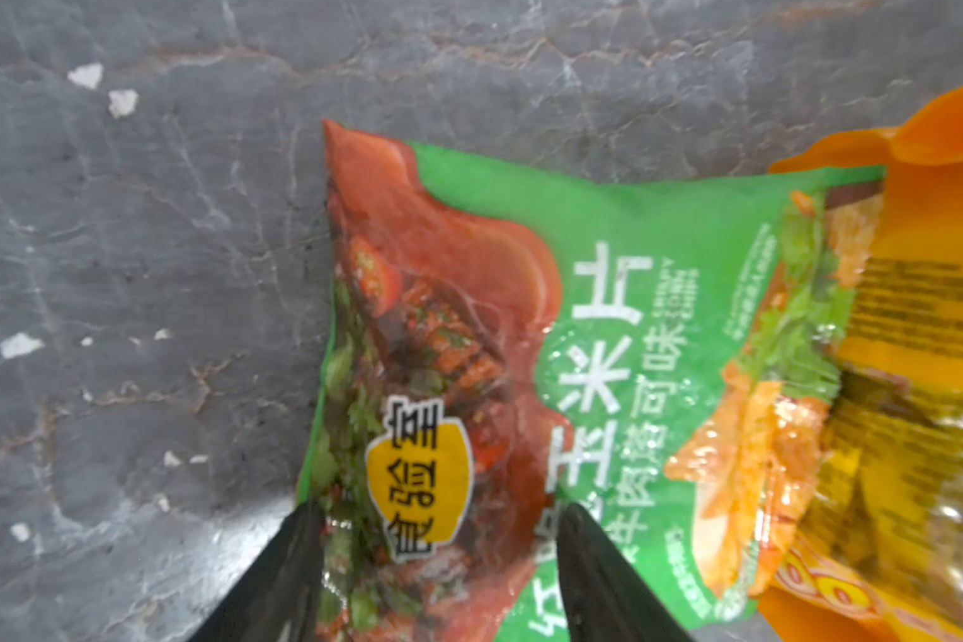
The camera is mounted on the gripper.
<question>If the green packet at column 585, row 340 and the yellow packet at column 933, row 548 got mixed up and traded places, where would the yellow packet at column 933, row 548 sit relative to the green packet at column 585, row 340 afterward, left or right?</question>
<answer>left</answer>
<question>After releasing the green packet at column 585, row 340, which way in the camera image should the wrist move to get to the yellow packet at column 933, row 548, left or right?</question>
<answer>right</answer>
